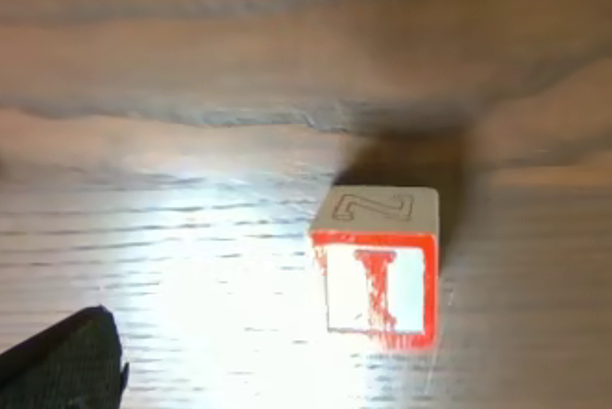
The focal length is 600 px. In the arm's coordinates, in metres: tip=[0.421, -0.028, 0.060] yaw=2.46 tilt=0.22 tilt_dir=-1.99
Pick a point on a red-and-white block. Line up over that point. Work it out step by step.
Red-and-white block: at (378, 221)
Spot straight below the gripper: (401, 248)
Offset right in the image ≈ -0.006 m
Offset up in the image ≈ 0.004 m
Image right, in the arm's axes = (cos(yaw), sin(yaw)) = (cos(2.46), sin(2.46)) = (-0.777, 0.630)
Image up, in the arm's axes = (-sin(yaw), cos(yaw)) = (-0.630, -0.777)
Move = offset right · image right + offset up · image up = -0.006 · (-0.777, 0.630) + 0.004 · (-0.630, -0.777) = (0.002, -0.007) m
Goal = tip + move = (0.421, -0.028) + (0.002, -0.007) = (0.423, -0.035) m
Distance to move = √(0.002² + (-0.007)²) = 0.007 m
Lined up before moving (within 0.02 m)? 0.007 < 0.02, so yes
